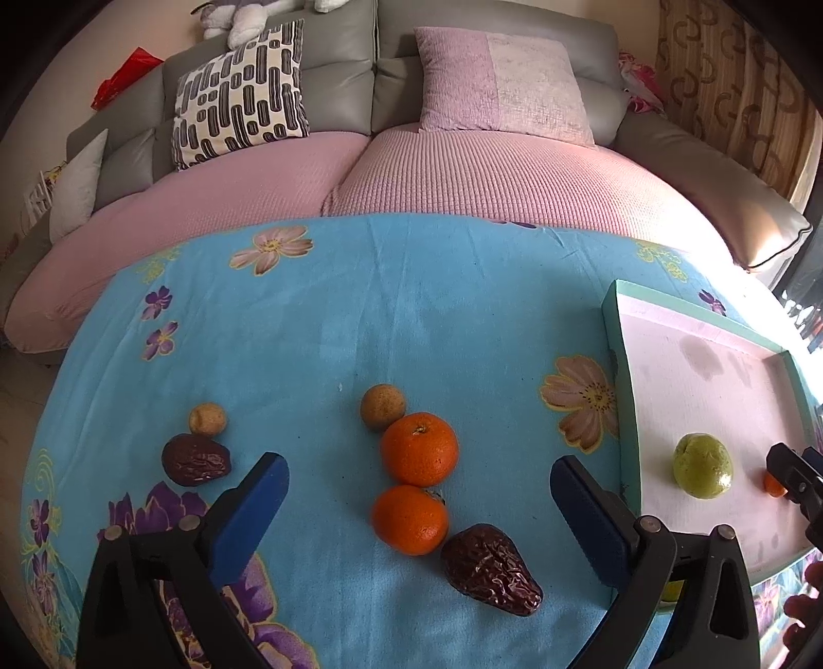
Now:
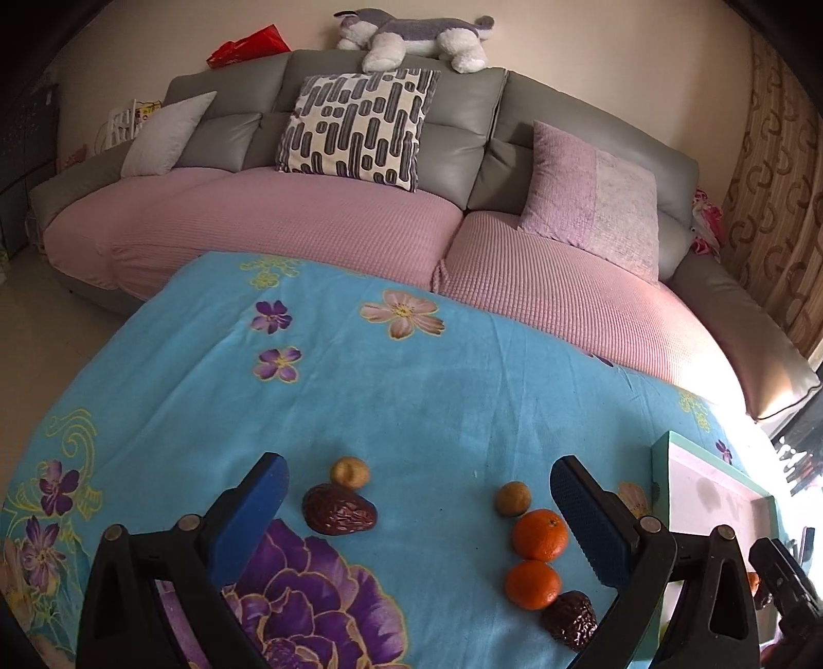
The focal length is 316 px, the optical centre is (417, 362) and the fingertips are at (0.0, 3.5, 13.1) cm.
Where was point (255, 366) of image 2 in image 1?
[143, 351]
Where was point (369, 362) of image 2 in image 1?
[232, 306]
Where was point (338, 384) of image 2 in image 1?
[205, 337]
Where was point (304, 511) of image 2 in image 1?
[163, 466]
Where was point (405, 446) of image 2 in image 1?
[262, 377]
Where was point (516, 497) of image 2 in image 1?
[374, 404]
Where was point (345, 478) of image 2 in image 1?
[197, 425]
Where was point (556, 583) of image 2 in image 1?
[441, 514]
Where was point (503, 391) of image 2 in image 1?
[374, 286]
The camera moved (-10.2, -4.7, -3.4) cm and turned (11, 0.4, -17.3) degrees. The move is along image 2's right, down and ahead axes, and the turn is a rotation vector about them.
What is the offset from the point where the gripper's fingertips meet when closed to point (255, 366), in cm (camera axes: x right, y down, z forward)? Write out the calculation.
Same point in image 1: (143, 351)
Lens distortion: too large to triangulate
Depth ≈ 24.2 cm
Right of the camera ≈ -13.7 cm
Down from the camera ≈ 0.3 cm
Offset = (right, down, depth) - fingertips = (-13.7, 0.3, 24.2) - (0.0, 3.5, 13.1) = (-13.7, -3.2, 11.1) cm
Between the fingers? no
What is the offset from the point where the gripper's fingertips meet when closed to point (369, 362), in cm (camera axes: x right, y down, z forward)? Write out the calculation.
Same point in image 1: (232, 306)
Lens distortion: too large to triangulate
Depth ≈ 27.5 cm
Right of the camera = (x - centre x) · depth / focal length = (369 - 417) · 27.5 / 316 = -4.2 cm
Down from the camera = (y - centre y) · depth / focal length = (362 - 362) · 27.5 / 316 = 0.0 cm
Offset = (right, down, depth) - fingertips = (-4.2, 0.0, 27.5) - (0.0, 3.5, 13.1) = (-4.2, -3.5, 14.4) cm
Between the fingers? no
